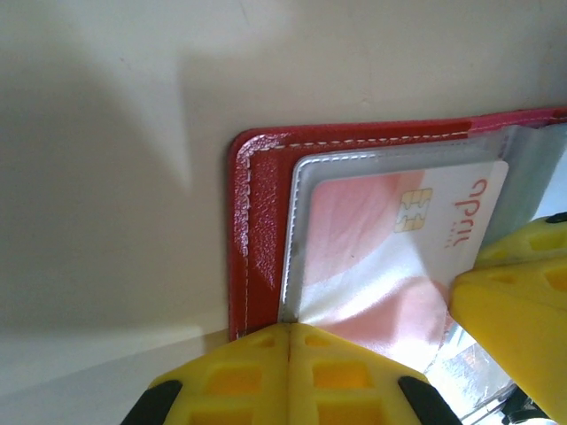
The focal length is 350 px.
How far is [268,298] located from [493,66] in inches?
3.06

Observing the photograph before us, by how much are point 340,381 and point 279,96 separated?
0.06 m

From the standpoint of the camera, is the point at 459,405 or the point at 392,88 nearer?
the point at 392,88

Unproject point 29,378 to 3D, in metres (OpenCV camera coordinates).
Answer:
(-0.048, 0.031, 0.065)

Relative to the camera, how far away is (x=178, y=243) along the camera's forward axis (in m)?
0.07

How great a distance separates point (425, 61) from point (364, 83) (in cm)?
1.6

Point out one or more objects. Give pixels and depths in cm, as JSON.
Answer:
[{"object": "pinkish credit card", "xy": [381, 230], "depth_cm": 8.5}, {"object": "card holder", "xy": [252, 230], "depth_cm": 6.9}]

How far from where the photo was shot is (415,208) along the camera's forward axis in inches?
3.38

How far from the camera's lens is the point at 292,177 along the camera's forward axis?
2.65 inches

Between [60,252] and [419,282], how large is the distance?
9.1 centimetres

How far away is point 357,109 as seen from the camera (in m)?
0.07

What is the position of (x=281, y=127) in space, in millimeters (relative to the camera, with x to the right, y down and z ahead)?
(0, -15, 63)

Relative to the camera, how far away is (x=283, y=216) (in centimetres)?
7.1

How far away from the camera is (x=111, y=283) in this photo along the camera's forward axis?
0.208ft

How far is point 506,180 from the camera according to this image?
0.346 ft

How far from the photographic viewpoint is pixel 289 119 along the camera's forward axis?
0.06 metres

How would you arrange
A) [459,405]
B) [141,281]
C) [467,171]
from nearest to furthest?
[141,281] → [467,171] → [459,405]

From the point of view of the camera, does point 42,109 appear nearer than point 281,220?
Yes
